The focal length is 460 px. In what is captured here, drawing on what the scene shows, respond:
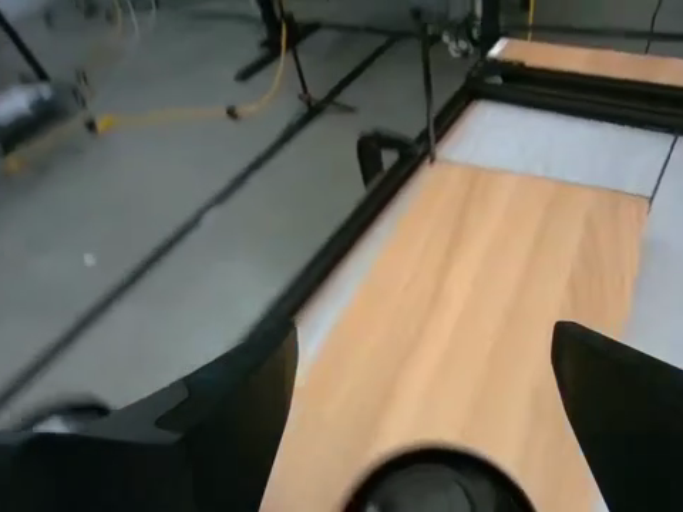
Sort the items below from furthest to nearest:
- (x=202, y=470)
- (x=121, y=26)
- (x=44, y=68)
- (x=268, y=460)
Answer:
(x=121, y=26), (x=44, y=68), (x=268, y=460), (x=202, y=470)

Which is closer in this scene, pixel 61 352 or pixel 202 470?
pixel 202 470

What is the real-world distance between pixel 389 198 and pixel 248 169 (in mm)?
1688

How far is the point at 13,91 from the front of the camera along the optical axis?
9.487 ft

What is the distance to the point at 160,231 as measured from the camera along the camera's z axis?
1921mm

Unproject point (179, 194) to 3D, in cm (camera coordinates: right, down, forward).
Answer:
(-70.0, -27.1, 207.7)

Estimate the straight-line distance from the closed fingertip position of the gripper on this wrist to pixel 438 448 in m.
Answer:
0.038

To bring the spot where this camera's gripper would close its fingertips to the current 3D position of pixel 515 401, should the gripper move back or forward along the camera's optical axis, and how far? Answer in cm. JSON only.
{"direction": "forward", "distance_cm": 17.6}

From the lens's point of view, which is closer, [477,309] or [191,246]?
[477,309]

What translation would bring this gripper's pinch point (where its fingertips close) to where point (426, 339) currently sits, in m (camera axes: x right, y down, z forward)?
(0.042, 0.040, 0.220)

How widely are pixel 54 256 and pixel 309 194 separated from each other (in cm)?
105.8

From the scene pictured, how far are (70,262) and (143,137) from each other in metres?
0.879

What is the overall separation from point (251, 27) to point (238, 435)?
3570 mm

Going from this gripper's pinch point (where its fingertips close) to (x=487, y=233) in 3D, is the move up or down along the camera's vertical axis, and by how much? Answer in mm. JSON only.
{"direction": "up", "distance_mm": 39}

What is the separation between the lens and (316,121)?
2268 millimetres

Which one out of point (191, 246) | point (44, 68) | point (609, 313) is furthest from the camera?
point (44, 68)

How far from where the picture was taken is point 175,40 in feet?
10.897

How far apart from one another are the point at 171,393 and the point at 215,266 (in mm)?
1706

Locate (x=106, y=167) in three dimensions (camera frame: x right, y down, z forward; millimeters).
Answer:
(-1152, -438, 2359)

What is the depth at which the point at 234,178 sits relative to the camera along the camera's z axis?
6.788 ft

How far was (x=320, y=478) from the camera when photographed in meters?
0.282

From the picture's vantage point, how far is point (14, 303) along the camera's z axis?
5.874 ft

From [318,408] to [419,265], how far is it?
0.455 feet

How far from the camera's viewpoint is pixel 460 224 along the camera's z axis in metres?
0.394

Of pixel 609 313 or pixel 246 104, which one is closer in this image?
pixel 609 313

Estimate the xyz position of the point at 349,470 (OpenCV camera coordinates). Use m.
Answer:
(0.005, 0.131, 0.281)

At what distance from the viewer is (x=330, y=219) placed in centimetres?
176.5
